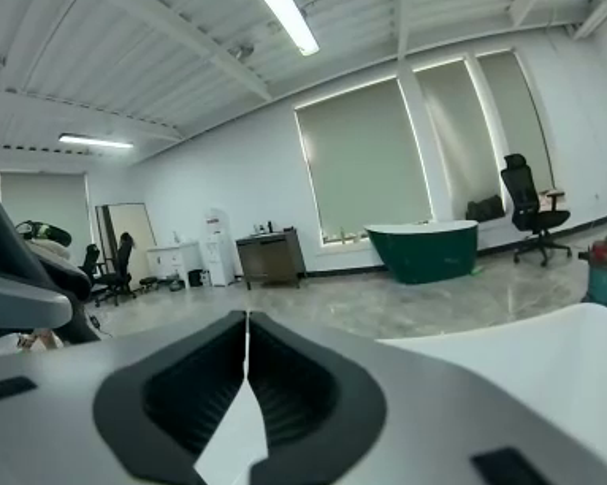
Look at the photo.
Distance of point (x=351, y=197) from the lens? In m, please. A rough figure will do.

3.58 meters, roughly.

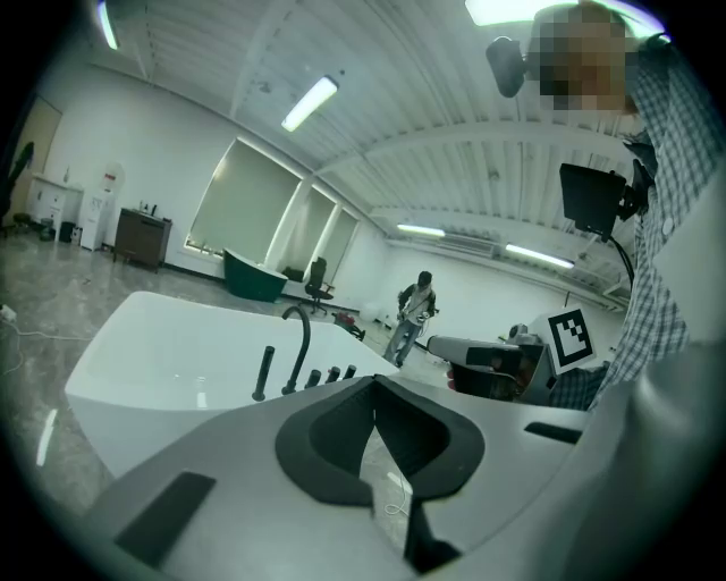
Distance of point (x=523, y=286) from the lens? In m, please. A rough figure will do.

3.13 meters, roughly.

